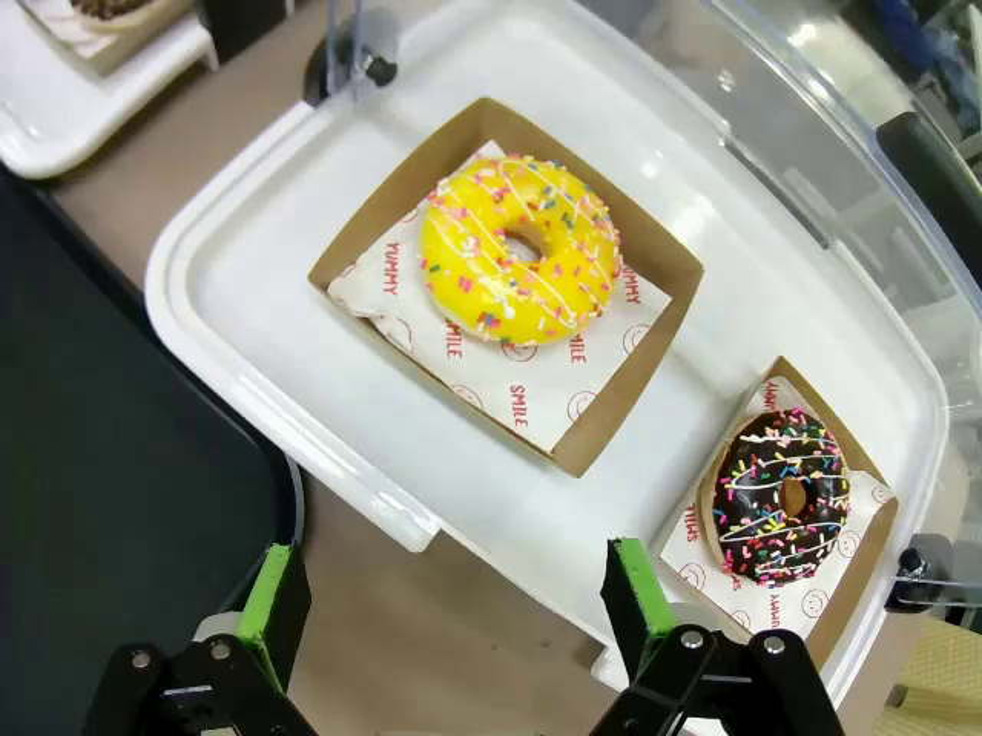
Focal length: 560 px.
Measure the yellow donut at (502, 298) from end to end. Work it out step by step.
Real span ≈ 8.8 cm
Endpoints: (422, 250), (619, 250)
Span in pixels = 619 - 422 = 197 px
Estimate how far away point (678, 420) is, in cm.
27.8
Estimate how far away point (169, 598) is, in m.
0.210
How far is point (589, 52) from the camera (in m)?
0.304
